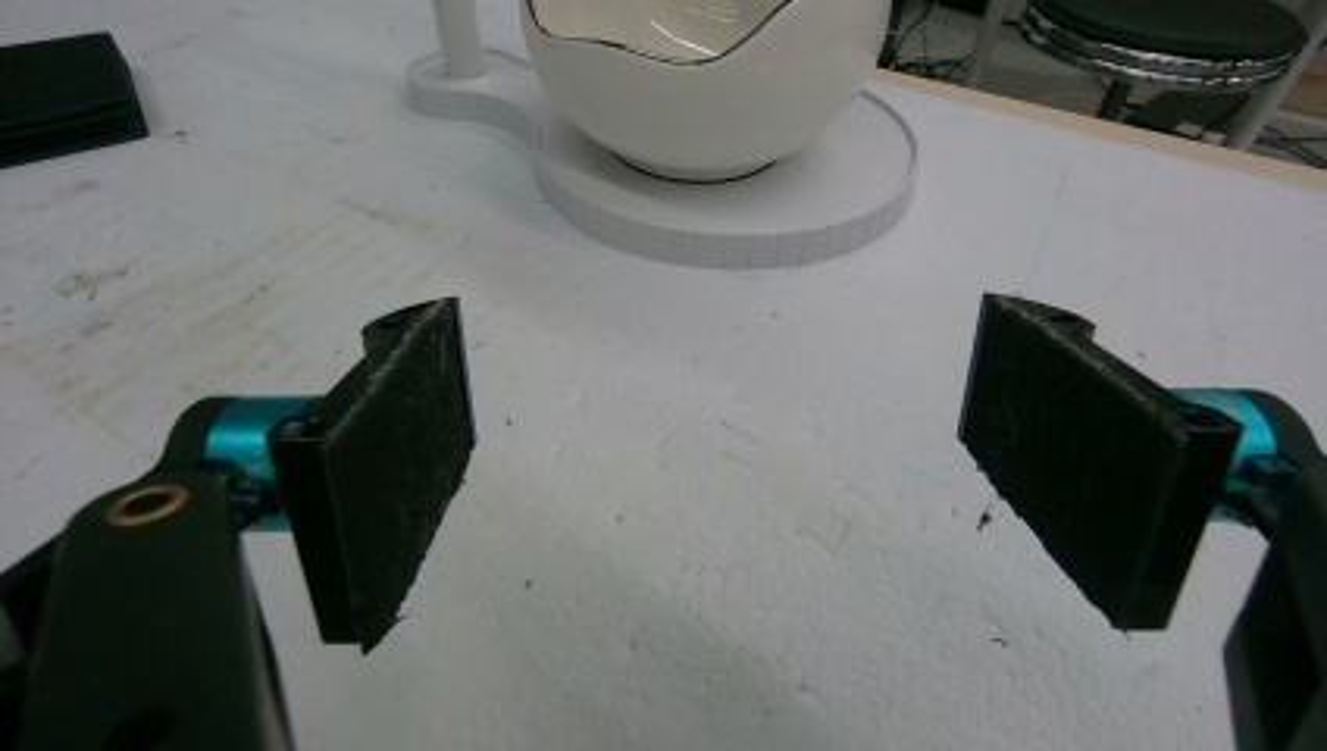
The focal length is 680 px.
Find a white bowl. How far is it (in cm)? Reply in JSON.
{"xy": [702, 86], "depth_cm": 21.4}
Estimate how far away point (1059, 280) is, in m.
0.250
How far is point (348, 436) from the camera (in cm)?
7.3
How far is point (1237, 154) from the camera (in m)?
0.323
